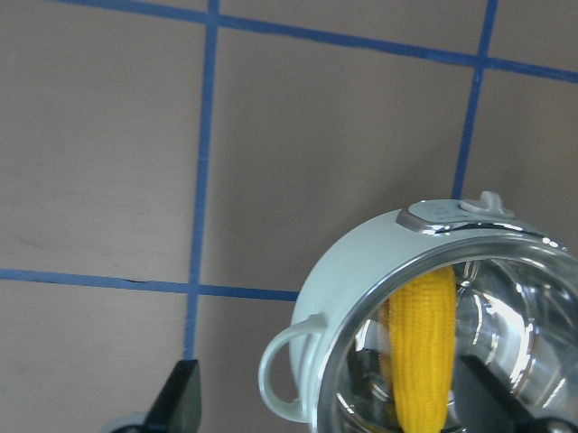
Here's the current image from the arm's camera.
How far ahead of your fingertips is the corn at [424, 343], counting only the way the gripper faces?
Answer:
The forward distance from the fingertips along the approach axis to the corn at [424, 343] is 15.2 centimeters.
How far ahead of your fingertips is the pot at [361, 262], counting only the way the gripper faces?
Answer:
The forward distance from the fingertips along the approach axis to the pot at [361, 262] is 11.8 centimeters.
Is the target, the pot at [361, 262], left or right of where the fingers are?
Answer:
In the photo, the pot at [361, 262] is found to the right of the gripper.
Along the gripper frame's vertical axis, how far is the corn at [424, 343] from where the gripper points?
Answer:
In the end effector's frame, the vertical correction needed to align with the corn at [424, 343] is 5.4 centimeters down.
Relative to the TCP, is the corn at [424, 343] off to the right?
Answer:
yes
